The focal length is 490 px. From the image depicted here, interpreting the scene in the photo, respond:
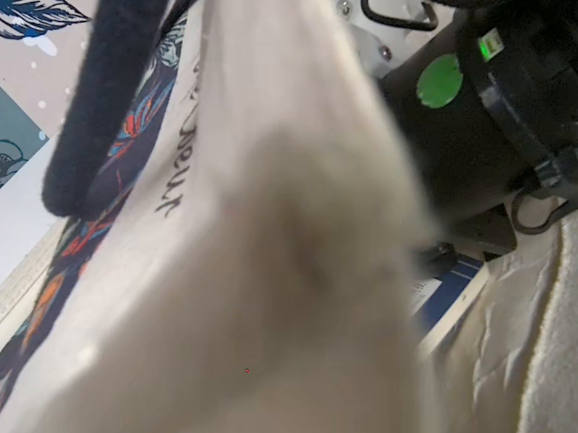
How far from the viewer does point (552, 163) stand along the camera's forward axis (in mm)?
151

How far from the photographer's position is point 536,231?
0.178m

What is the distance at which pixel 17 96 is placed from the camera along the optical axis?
575 mm

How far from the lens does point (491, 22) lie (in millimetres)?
145

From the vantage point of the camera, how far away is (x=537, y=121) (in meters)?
0.143

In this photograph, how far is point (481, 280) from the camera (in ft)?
0.630

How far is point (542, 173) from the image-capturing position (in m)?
0.154

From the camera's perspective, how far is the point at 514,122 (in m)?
0.144
